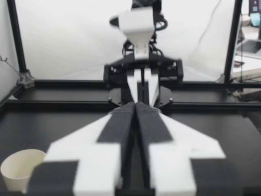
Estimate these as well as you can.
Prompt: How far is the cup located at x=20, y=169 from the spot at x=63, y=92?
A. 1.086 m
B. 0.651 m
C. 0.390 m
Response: C. 0.390 m

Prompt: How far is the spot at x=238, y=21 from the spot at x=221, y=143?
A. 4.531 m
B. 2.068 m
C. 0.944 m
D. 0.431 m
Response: D. 0.431 m

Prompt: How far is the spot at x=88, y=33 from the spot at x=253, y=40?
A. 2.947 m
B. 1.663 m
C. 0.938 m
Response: C. 0.938 m

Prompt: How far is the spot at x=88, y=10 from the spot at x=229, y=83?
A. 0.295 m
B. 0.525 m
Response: B. 0.525 m

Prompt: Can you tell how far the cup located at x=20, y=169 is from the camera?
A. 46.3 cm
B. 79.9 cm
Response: A. 46.3 cm

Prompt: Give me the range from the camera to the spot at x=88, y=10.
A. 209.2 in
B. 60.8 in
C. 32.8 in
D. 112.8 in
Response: C. 32.8 in

